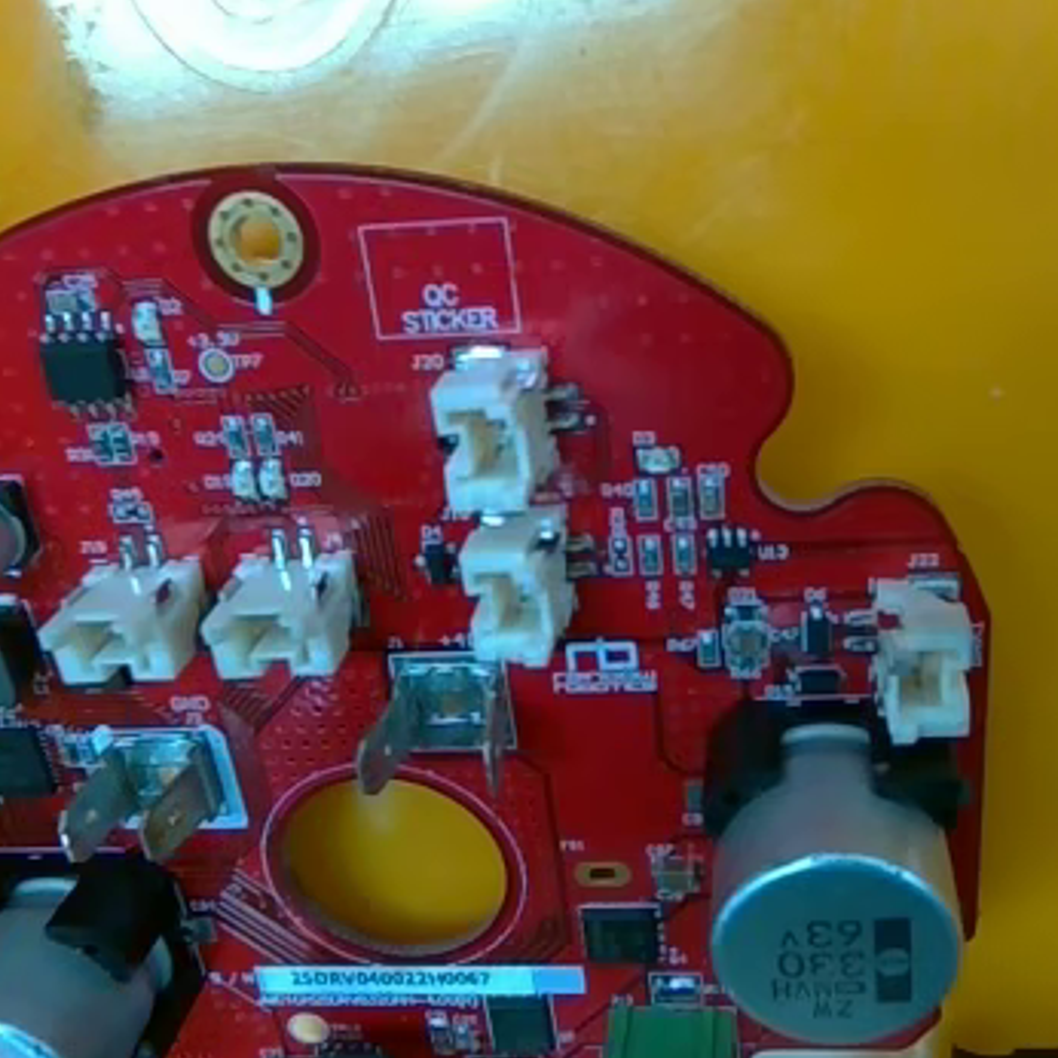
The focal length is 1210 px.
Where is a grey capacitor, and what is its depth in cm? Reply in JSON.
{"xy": [833, 921], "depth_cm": 7.4}
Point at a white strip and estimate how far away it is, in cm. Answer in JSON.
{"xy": [420, 983], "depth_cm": 10.1}
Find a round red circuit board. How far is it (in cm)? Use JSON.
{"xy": [438, 643], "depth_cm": 8.6}
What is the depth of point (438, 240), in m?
0.074
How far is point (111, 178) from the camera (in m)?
0.090
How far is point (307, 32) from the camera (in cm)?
8.6
